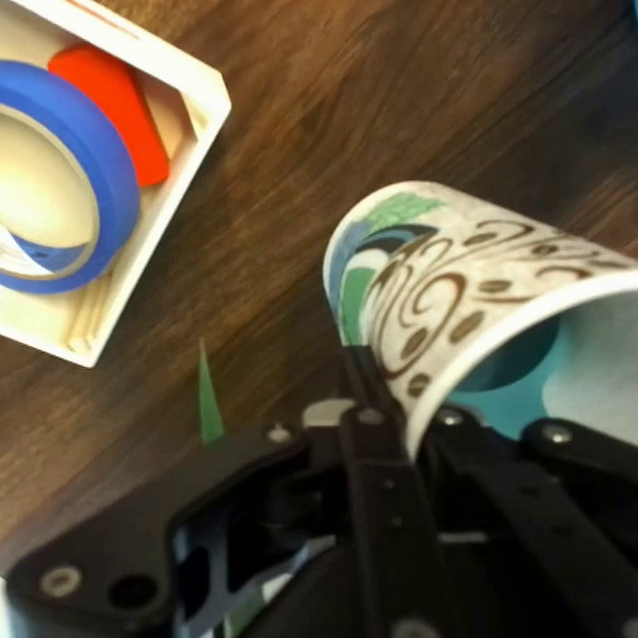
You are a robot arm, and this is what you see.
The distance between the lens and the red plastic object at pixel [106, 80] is 257 millimeters.
